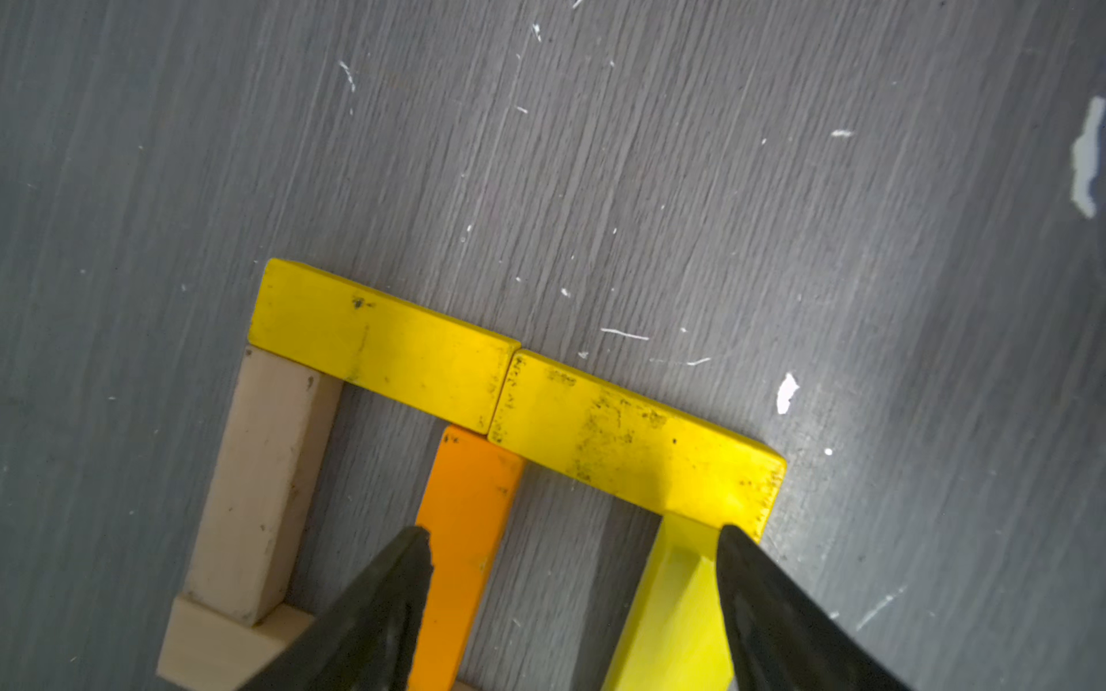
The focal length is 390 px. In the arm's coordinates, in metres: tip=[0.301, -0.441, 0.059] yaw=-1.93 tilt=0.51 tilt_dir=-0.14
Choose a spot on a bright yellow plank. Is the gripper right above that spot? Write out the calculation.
Bright yellow plank: pixel (670, 597)
Where the gripper would land: (576, 489)
Offset right in the picture ≈ 0.030 m
Offset up in the picture ≈ -0.023 m
Picture right, in the arm's axes = (cos(yaw), sin(yaw)) = (cos(-1.93), sin(-1.93)) = (-0.352, -0.936)
Picture up, in the arm's axes = (-sin(yaw), cos(yaw)) = (0.936, -0.352)
Move = offset right × picture right + offset up × picture up = 0.030 × (-0.352, -0.936) + (-0.023) × (0.936, -0.352) = (-0.032, -0.020) m
New position = tip + move = (0.301, -0.441) + (-0.032, -0.020) = (0.269, -0.461) m
Distance to move = √((-0.032)² + (-0.020)²) = 0.038 m
Lined up (within 0.02 m)? 0.038 ≥ 0.02, so no
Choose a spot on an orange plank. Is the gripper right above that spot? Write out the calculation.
Orange plank: pixel (467, 508)
Where the gripper would land: (576, 489)
Offset right in the picture ≈ -0.035 m
Offset up in the picture ≈ -0.001 m
Picture right, in the arm's axes = (cos(yaw), sin(yaw)) = (cos(-1.93), sin(-1.93)) = (-0.352, -0.936)
Picture up, in the arm's axes = (-sin(yaw), cos(yaw)) = (0.936, -0.352)
Move = offset right × picture right + offset up × picture up = -0.035 × (-0.352, -0.936) + (-0.001) × (0.936, -0.352) = (0.011, 0.033) m
New position = tip + move = (0.301, -0.441) + (0.011, 0.033) = (0.312, -0.408) m
Distance to move = √(0.011² + 0.033²) = 0.035 m
Lined up (within 0.02 m)? 0.035 ≥ 0.02, so no
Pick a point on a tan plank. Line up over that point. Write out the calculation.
Tan plank: pixel (264, 478)
Where the gripper would land: (576, 489)
Offset right in the picture ≈ -0.105 m
Offset up in the picture ≈ 0.006 m
Picture right, in the arm's axes = (cos(yaw), sin(yaw)) = (cos(-1.93), sin(-1.93)) = (-0.352, -0.936)
Picture up, in the arm's axes = (-sin(yaw), cos(yaw)) = (0.936, -0.352)
Move = offset right × picture right + offset up × picture up = -0.105 × (-0.352, -0.936) + 0.006 × (0.936, -0.352) = (0.043, 0.096) m
New position = tip + move = (0.301, -0.441) + (0.043, 0.096) = (0.344, -0.345) m
Distance to move = √(0.043² + 0.096²) = 0.105 m
Already lined up (within 0.02 m)? 0.105 ≥ 0.02, so no
